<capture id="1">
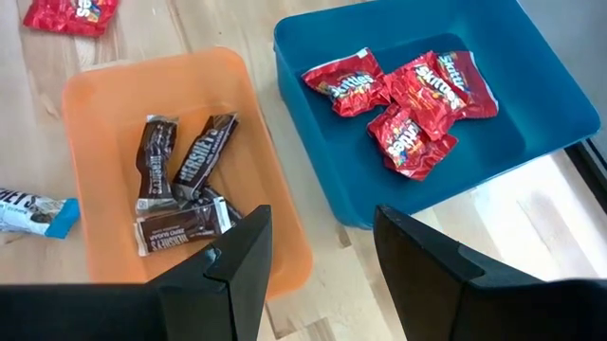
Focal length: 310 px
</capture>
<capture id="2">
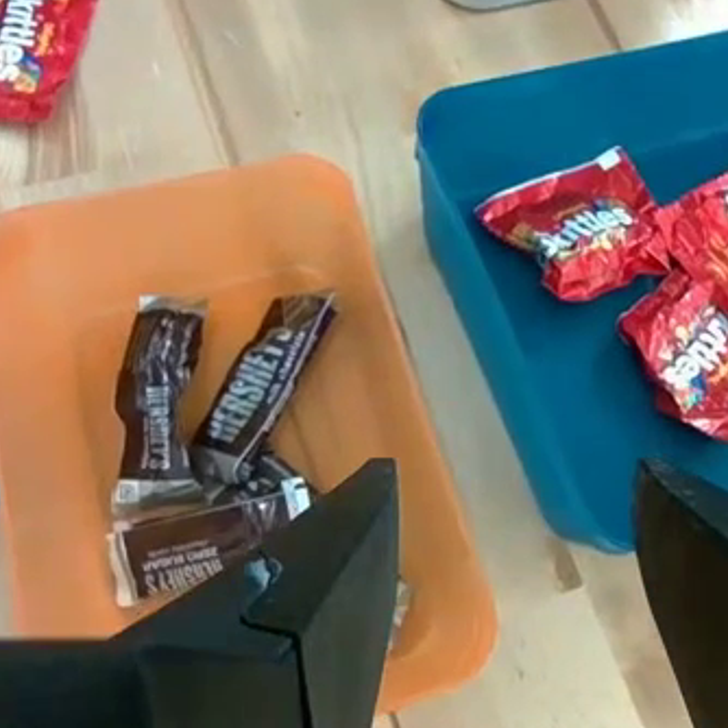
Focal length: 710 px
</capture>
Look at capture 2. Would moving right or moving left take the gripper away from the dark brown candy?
right
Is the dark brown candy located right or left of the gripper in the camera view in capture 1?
left
